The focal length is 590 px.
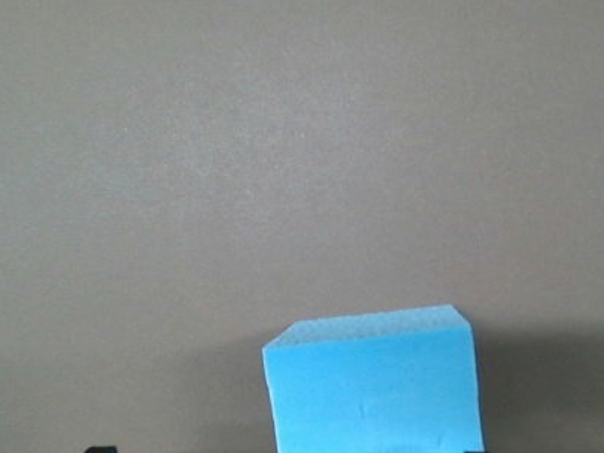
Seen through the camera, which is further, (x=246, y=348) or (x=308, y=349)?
(x=246, y=348)

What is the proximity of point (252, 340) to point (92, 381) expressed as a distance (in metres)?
0.066

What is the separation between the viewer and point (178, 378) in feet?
0.737

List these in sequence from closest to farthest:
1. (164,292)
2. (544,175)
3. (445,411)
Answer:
(445,411)
(544,175)
(164,292)

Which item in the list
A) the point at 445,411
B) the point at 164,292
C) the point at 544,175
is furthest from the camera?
the point at 164,292

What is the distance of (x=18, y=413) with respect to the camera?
23.5 centimetres

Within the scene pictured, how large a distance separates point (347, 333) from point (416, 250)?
0.186 ft

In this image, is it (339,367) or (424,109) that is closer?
(339,367)

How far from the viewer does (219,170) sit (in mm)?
226

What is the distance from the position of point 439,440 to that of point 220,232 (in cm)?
11.3

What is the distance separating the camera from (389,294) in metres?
0.213

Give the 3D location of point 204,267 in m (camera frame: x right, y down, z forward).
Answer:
(-0.037, 0.016, 0.225)

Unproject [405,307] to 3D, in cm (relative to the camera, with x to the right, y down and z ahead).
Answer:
(3.8, 3.0, 21.2)

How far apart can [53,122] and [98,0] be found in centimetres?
5.1

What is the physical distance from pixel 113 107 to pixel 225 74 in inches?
1.82

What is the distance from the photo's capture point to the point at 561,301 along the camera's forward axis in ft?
0.667

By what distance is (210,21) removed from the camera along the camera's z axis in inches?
9.00

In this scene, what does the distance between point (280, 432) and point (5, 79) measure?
18.1cm

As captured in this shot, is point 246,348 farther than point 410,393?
Yes

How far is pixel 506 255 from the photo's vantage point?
207 millimetres

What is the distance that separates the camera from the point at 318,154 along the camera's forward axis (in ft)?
0.721

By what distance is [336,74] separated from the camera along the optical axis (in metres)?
0.220

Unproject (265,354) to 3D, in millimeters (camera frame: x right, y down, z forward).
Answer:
(-10, 36, 161)
